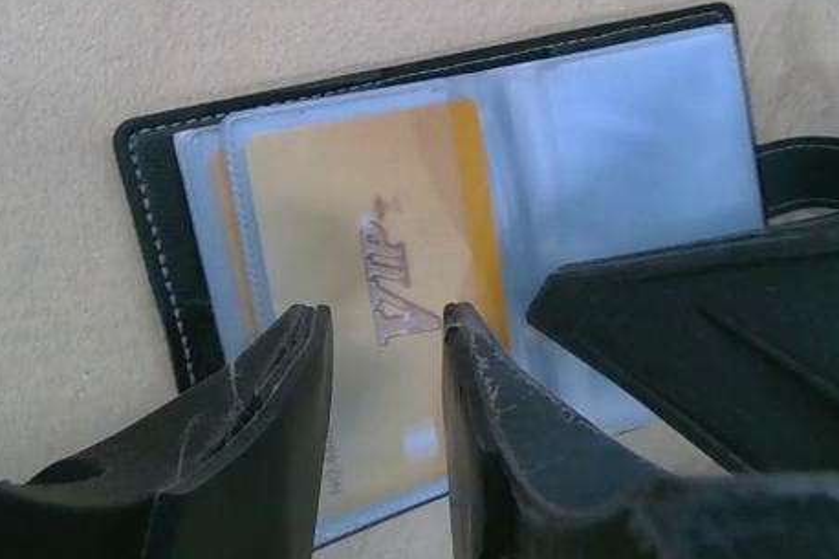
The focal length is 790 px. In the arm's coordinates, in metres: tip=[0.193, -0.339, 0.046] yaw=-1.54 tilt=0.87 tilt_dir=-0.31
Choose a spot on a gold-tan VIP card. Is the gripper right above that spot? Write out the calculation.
Gold-tan VIP card: pixel (372, 217)
Spot straight below the gripper: (343, 298)
Offset right in the picture: about 0.007 m
Offset up in the picture: about 0.018 m
Picture right, in the arm's axes = (cos(yaw), sin(yaw)) = (cos(-1.54), sin(-1.54)) = (0.031, -1.000)
Picture up, in the arm's axes = (-sin(yaw), cos(yaw)) = (1.000, 0.031)
Move = offset right * picture right + offset up * picture up = 0.007 * (0.031, -1.000) + 0.018 * (1.000, 0.031) = (0.018, -0.006) m
Target = tip + move = (0.193, -0.339) + (0.018, -0.006) = (0.211, -0.345) m
Length of the move = sqrt(0.018^2 + (-0.006)^2) = 0.019 m
Lined up (within 0.02 m)? 0.019 < 0.02, so yes
